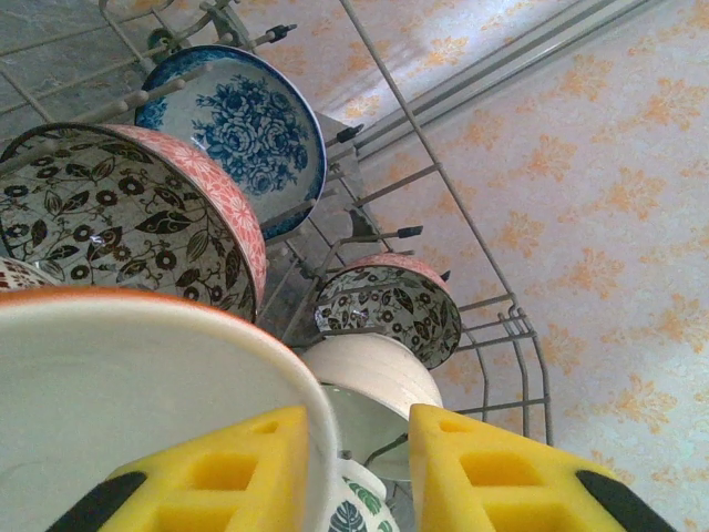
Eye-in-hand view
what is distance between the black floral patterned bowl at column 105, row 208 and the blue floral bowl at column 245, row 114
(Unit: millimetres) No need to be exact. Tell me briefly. That's roughly 115 mm.
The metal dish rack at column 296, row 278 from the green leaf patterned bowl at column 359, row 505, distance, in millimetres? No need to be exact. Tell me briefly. 235 mm or so.
